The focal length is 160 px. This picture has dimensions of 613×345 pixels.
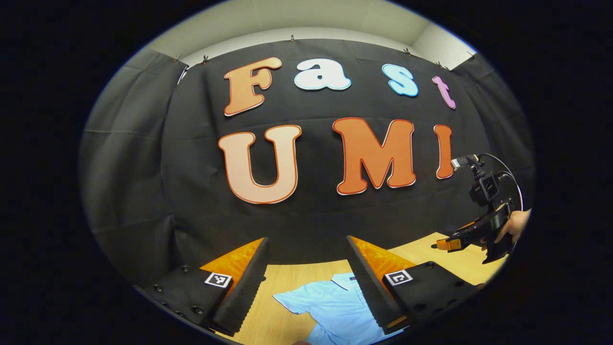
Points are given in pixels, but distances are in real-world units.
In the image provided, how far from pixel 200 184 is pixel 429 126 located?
1093mm

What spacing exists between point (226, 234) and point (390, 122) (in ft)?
2.920

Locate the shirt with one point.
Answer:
[331,306]

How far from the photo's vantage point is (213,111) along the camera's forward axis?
0.556 m

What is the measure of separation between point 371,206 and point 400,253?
286 mm

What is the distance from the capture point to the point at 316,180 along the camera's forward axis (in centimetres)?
55.5

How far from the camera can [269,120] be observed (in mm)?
540

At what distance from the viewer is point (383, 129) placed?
20.64 inches

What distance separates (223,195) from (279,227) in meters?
0.281

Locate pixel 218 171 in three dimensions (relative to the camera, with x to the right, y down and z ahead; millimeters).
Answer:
(-379, -26, 583)

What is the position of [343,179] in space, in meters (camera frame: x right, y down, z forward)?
(0.137, 0.012, 0.549)

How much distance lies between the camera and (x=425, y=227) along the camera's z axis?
1.774 ft

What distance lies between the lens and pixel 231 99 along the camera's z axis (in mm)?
542

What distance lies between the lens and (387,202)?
559mm

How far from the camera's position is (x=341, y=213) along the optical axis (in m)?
0.574
